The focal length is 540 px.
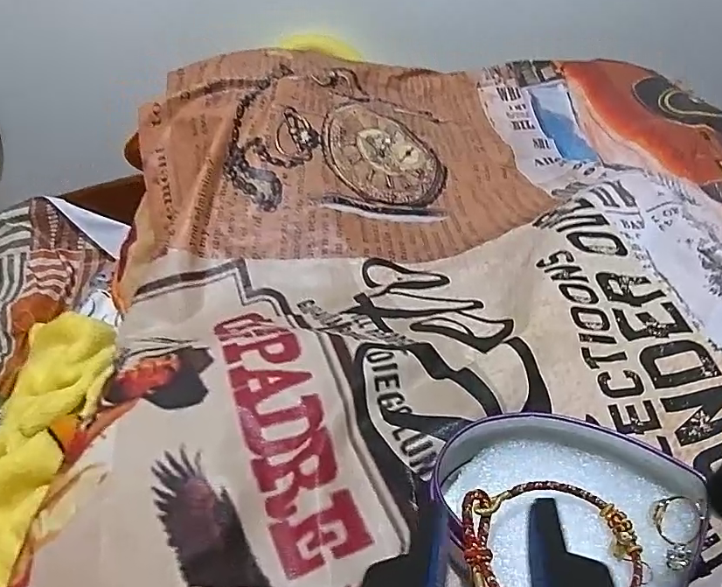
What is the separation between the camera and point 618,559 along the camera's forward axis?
147mm

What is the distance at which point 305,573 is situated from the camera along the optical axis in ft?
0.591

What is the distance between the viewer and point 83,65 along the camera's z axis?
117.1cm

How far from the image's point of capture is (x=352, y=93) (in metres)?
0.561

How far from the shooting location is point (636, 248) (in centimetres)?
32.6

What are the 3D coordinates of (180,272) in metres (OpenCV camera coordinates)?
(-0.140, -0.020, 0.400)

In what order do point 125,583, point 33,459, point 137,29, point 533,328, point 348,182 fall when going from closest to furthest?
point 125,583 < point 533,328 < point 33,459 < point 348,182 < point 137,29

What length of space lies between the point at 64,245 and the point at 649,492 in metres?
0.848

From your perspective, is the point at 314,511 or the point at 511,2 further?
the point at 511,2

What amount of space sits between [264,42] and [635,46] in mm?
973

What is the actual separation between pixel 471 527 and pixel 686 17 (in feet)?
5.168

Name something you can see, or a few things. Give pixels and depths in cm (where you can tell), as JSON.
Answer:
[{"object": "red-and-gold braided bracelet", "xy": [558, 492]}, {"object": "bedspread", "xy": [663, 309], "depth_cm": 26.6}, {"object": "yellow cloth", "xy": [9, 484]}, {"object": "small ring", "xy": [674, 519]}, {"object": "purple heart-shaped tin", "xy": [556, 426], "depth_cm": 18.5}]

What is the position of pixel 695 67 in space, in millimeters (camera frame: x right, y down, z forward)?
(918, -717, 1263)

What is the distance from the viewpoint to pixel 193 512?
0.189 metres

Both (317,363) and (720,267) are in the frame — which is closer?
(317,363)

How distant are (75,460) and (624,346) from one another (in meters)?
0.273

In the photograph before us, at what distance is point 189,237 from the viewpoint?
0.412m

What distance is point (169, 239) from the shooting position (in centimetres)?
40.9
